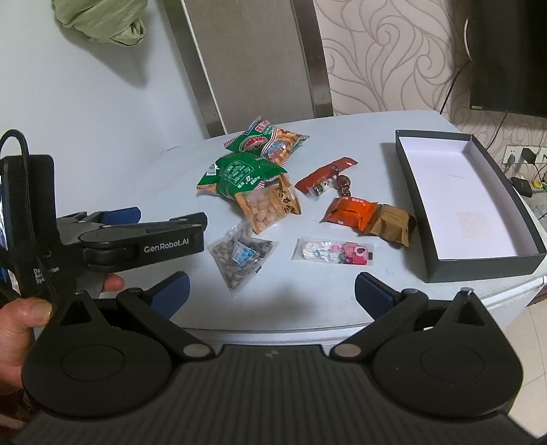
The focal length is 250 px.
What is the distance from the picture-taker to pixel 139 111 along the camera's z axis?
714 millimetres

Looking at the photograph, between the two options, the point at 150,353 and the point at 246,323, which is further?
the point at 246,323

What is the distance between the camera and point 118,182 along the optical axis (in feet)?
2.158

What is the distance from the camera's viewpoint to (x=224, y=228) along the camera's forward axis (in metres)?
0.391

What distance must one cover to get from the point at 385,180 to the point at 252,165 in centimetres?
22.2

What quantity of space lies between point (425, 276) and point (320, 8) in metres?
0.698

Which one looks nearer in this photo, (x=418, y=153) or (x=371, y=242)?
(x=371, y=242)

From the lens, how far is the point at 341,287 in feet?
0.897

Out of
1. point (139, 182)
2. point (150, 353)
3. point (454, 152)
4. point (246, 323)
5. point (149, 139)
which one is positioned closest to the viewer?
point (150, 353)

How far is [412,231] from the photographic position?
301 millimetres

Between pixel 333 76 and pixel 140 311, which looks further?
pixel 333 76

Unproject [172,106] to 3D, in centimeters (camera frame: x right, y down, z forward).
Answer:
(-33.2, -36.0, 76.7)

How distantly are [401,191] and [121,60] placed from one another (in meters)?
0.846

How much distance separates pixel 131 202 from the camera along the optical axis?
1.736ft

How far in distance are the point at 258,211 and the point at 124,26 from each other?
1.858ft

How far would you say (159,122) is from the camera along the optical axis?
2.650 ft

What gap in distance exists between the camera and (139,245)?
0.521 feet

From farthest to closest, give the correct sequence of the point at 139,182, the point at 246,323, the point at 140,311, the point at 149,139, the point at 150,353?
1. the point at 149,139
2. the point at 139,182
3. the point at 246,323
4. the point at 140,311
5. the point at 150,353

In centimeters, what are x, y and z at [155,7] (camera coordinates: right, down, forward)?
(-35.2, -62.9, 53.2)

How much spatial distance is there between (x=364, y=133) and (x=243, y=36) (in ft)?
1.358

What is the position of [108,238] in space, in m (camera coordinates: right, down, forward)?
(-0.109, 0.017, 0.147)

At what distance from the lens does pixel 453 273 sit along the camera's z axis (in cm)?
22.4

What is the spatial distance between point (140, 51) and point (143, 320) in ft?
2.896
